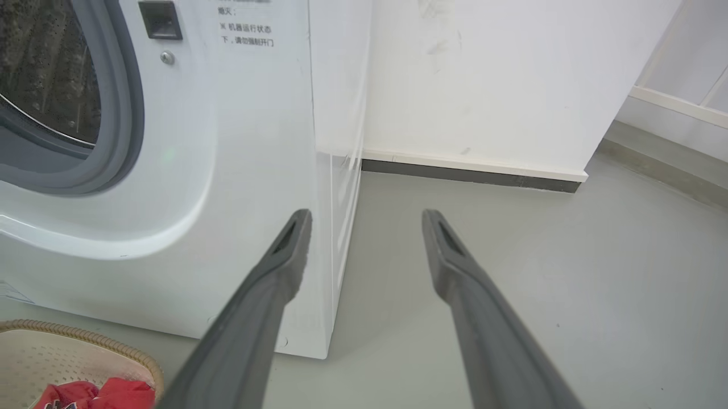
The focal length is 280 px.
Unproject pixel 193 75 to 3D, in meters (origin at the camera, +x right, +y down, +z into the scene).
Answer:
(-0.115, -0.087, 0.190)

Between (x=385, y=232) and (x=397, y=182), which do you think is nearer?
(x=385, y=232)

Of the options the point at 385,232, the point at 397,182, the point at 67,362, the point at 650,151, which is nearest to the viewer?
the point at 67,362

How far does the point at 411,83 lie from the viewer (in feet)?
2.386

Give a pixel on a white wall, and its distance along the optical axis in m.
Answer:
(484, 86), 0.704 m

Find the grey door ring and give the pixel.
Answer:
(123, 113)

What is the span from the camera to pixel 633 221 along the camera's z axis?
0.768 meters

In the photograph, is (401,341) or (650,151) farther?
(650,151)

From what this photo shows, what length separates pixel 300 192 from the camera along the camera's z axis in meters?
0.224

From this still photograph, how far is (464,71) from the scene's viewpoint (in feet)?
2.264

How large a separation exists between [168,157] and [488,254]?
0.649 meters

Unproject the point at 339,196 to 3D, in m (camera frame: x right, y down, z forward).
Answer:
(-0.029, -0.007, 0.365)

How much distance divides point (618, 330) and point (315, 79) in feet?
2.313

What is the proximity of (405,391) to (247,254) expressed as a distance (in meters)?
0.338

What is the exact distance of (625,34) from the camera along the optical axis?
59.3cm

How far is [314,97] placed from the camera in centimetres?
17.8

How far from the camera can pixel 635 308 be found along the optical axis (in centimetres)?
55.7

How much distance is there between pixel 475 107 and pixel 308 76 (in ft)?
2.244

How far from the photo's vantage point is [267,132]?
192 mm
